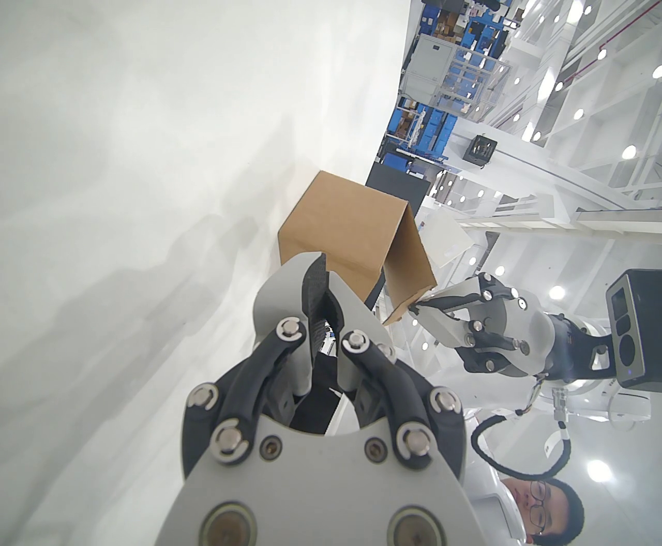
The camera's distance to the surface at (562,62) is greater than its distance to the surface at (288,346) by 5074 millimeters.
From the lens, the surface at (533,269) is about 6728 millimeters away.
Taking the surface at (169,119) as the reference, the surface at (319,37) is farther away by 57 millimeters.
